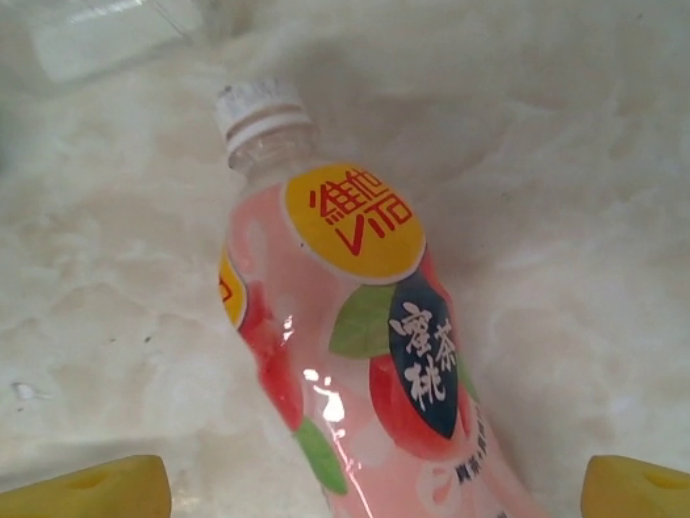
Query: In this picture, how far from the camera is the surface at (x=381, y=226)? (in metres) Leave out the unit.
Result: 0.151
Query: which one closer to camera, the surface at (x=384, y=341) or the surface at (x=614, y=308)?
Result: surface at (x=384, y=341)
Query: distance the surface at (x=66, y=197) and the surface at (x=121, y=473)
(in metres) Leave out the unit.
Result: 0.173
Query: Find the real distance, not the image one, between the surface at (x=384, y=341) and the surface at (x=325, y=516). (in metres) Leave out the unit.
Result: 0.101
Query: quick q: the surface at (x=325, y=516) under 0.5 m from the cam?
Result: Yes.
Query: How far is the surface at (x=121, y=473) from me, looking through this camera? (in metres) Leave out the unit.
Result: 0.081
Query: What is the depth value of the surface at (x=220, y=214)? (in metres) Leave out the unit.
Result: 0.214
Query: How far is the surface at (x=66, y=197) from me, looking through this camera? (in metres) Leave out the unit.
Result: 0.222
